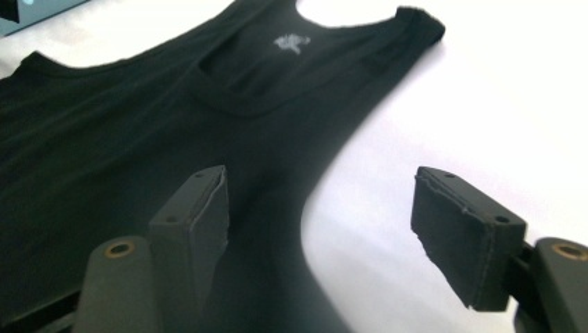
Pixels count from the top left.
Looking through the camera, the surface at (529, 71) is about 21.4 cm away.
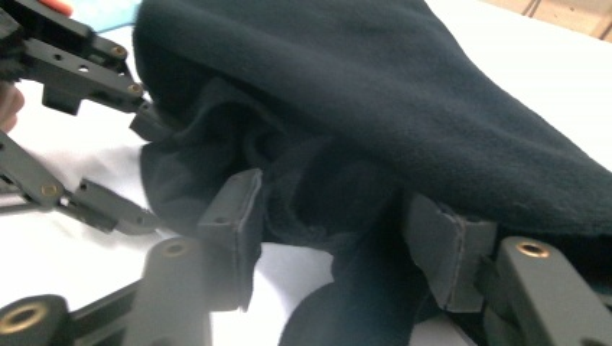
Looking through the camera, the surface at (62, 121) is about 21.9 cm away.
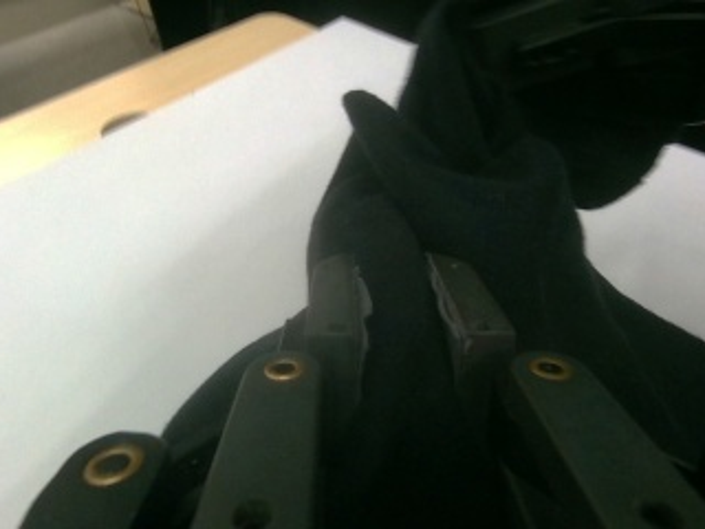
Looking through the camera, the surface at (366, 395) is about 8.3 cm away.
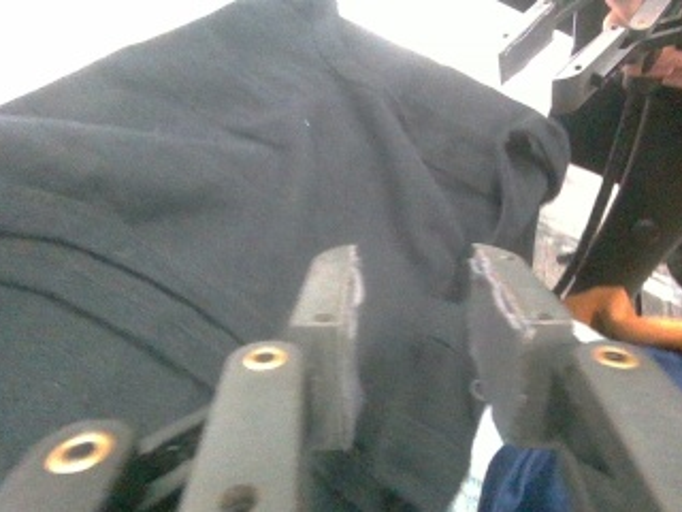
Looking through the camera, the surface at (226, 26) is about 31.1 cm away.
